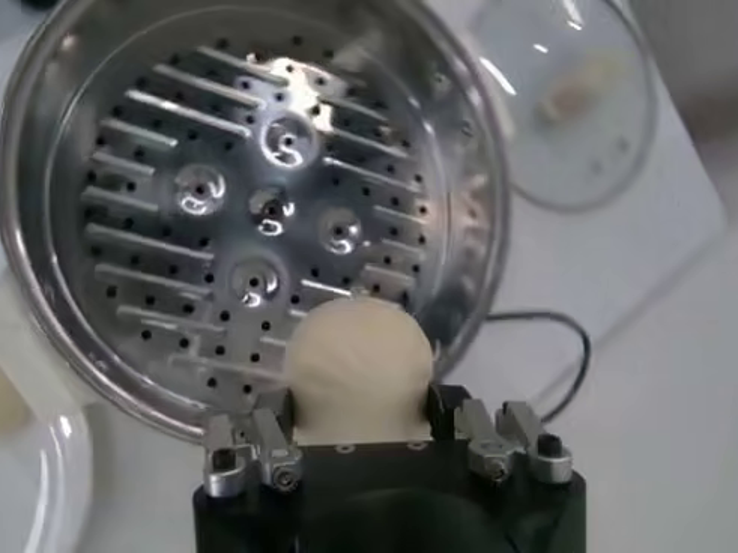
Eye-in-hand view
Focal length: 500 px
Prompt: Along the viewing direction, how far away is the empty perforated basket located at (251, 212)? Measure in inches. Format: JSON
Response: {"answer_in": 13.5}

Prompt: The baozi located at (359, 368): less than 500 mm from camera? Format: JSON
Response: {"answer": true}

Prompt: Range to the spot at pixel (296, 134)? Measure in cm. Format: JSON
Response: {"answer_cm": 35.5}

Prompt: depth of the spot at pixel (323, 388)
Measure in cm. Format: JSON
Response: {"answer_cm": 21.7}

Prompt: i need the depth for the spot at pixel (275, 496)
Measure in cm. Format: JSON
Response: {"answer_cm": 13.8}

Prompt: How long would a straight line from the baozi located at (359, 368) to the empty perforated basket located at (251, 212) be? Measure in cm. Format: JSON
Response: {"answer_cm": 16.9}

